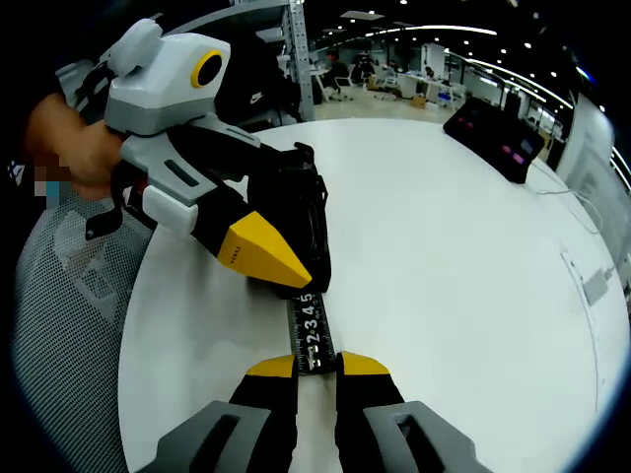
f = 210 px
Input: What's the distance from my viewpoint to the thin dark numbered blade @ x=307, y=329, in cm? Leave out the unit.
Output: 13.0
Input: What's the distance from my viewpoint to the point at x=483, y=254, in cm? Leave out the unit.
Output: 16.2
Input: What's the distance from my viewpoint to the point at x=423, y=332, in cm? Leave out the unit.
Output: 13.1
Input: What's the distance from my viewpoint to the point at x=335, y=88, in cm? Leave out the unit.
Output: 345.0
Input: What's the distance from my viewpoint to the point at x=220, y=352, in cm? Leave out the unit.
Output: 13.6
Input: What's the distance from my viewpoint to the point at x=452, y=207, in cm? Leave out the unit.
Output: 20.6
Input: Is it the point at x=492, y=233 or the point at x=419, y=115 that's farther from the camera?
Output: point at x=419, y=115
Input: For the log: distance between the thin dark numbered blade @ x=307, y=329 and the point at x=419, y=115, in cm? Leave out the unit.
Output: 340.3
